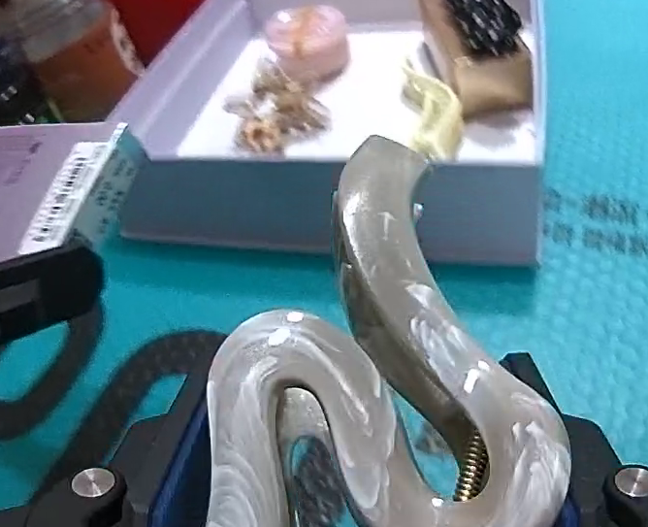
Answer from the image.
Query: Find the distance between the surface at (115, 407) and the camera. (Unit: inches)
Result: 10.0 inches
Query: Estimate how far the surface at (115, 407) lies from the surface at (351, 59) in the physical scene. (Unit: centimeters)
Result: 26.8 centimeters
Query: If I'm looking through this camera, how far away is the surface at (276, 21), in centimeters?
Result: 37.6 centimeters
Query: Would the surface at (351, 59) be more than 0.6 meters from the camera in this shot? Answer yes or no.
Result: No
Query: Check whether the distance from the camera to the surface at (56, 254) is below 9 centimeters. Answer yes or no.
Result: No
